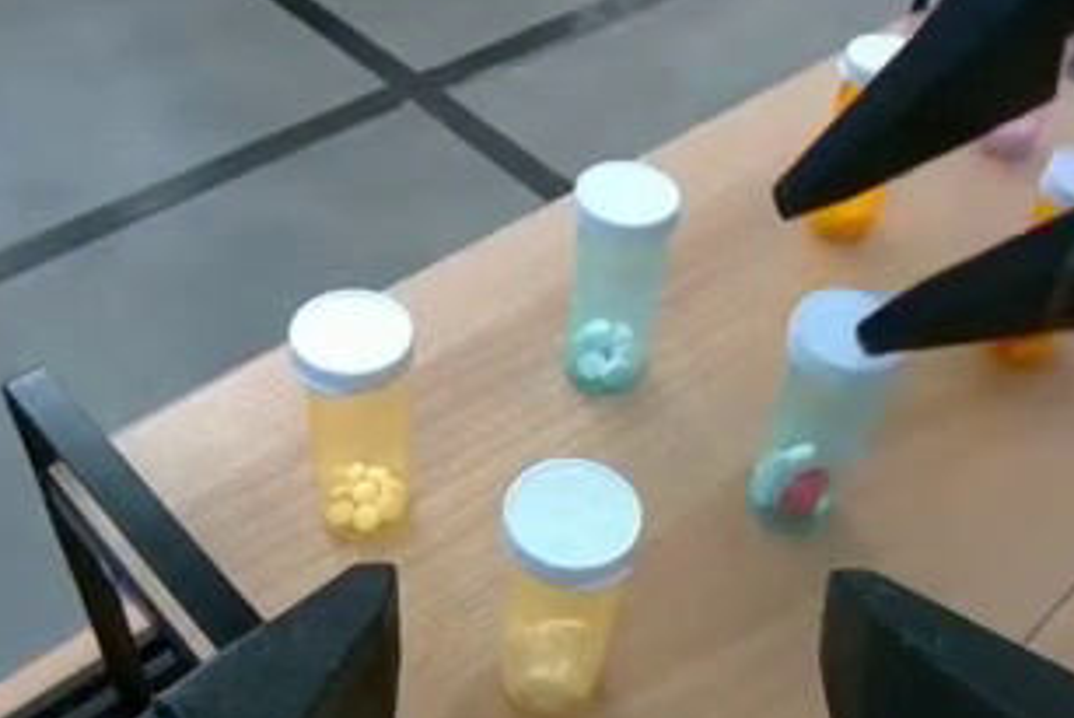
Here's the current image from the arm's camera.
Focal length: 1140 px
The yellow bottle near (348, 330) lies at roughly 24.2 cm from the camera.
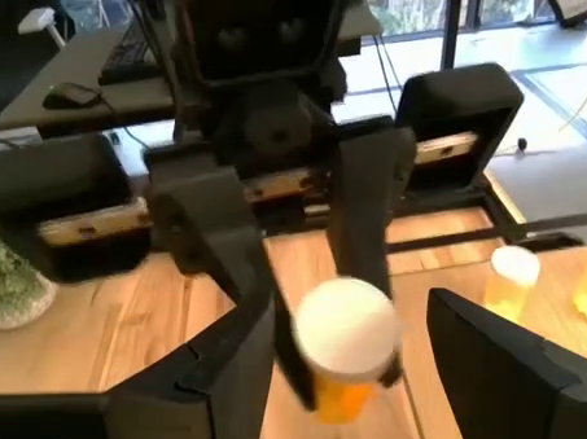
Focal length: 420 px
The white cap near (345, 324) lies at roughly 10.9 cm from the camera.
